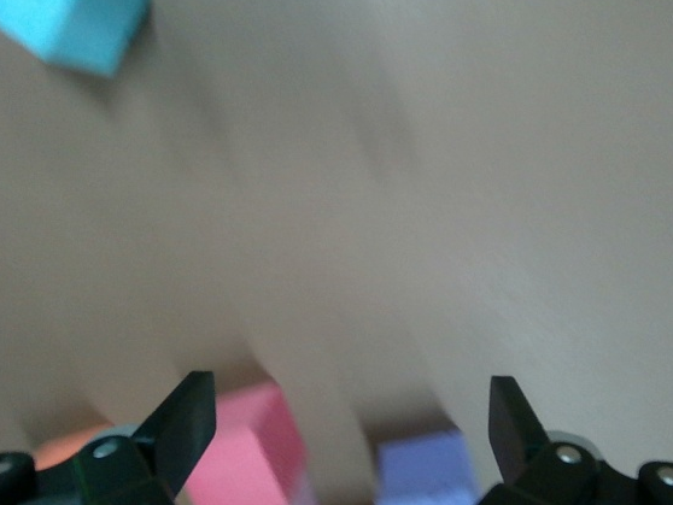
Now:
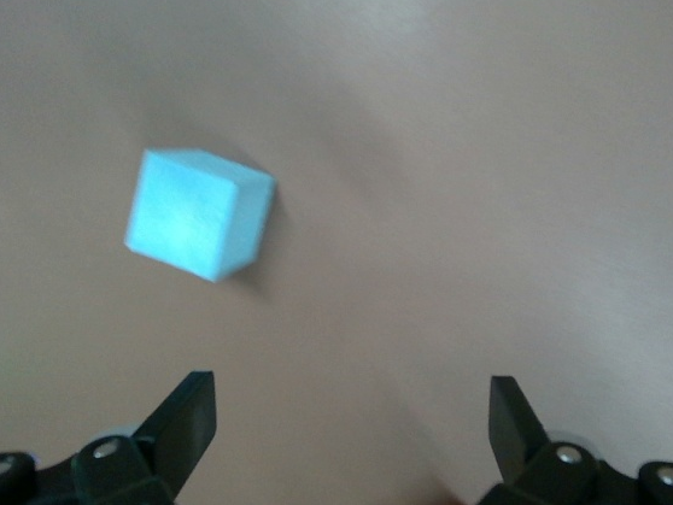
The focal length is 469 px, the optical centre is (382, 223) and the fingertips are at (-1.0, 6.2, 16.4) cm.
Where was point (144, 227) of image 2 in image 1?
out of view
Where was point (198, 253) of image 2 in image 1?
[33, 24]
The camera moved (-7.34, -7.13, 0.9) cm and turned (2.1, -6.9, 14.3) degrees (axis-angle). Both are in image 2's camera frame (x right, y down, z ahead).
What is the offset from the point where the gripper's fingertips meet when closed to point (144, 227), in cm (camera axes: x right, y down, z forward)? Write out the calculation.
Match in image 1: out of view, so can't triangulate
Estimated depth ≈ 27.7 cm
Right of the camera = (x - centre x) × depth / focal length = (144 - 382) × 27.7 / 469 = -14.1 cm
Down from the camera = (y - centre y) × depth / focal length = (227 - 223) × 27.7 / 469 = 0.2 cm
From the fingertips = (right, down, depth) - fingertips = (-14.1, 0.2, 27.7) - (-1.0, 6.2, 16.4) = (-13.1, -6.0, 11.3) cm
Between the fingers? no
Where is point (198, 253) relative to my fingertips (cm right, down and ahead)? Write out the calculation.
Match in image 1: (33, 24)
Lens distortion: small
With the camera's turn undone = (33, 24) rotated by (-2.1, 6.9, -14.3) degrees = (85, 136)
Parallax in y = 136 - 253 = -117 px
Pixels from centre = 136 - 223 = -87 px
Depth = (focal length × move down - pixels from centre × move ahead) / parallax = (469 × (-7.13) - (-87) × 0.9) / (-117) = (-3343.97 - (-78.3)) / (-117) = -3265.67 / (-117) = 27.9 cm
Right of the camera = (x - centre x) × depth / focal length = (198 - 382) × 27.9 / 469 = -10.9 cm
Down from the camera = (y - centre y) × depth / focal length = (253 - 223) × 27.9 / 469 = 1.8 cm
From the fingertips = (right, down, depth) - fingertips = (-10.9, 1.8, 27.9) - (-1.0, 6.2, 16.4) = (-9.9, -4.4, 11.5) cm
Between the fingers? no
